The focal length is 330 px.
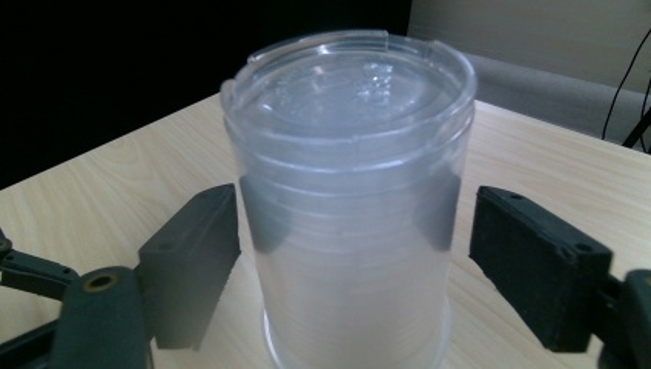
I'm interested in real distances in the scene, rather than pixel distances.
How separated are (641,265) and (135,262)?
37.9 cm

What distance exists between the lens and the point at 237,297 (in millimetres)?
241

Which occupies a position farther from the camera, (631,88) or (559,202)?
(631,88)

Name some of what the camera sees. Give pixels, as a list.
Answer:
- cup wall (347,214)

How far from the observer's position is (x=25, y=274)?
178mm

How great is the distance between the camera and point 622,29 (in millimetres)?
1061

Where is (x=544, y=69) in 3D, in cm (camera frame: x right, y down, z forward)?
(86.7, -45.4, 130.2)

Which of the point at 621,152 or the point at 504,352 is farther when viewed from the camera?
the point at 621,152

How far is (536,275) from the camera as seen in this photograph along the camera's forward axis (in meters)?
0.074

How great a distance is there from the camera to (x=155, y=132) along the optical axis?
1.386 ft

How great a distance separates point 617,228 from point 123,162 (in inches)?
18.85

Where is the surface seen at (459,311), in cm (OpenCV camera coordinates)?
(9.0, 8.3, 21.9)

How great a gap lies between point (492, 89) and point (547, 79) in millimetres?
240

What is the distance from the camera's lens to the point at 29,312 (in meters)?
0.247

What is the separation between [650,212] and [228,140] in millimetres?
402

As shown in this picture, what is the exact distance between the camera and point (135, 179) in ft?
1.169

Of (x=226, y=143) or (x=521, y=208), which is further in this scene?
(x=226, y=143)

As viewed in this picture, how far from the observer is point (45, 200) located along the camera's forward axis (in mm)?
343
